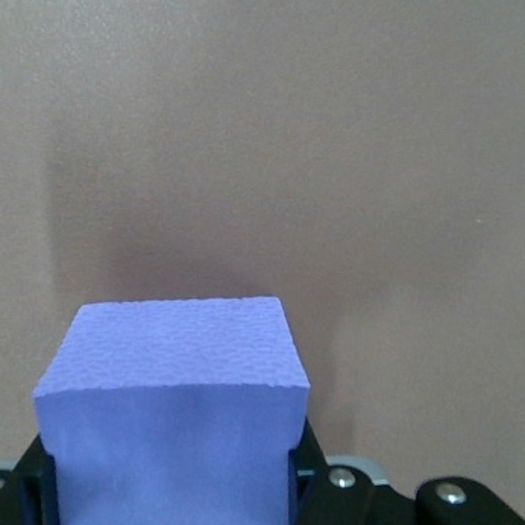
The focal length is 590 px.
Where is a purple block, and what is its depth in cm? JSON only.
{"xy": [170, 404], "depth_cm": 12.0}
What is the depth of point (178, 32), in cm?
17.0
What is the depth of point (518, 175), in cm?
17.8
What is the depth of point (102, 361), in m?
0.132
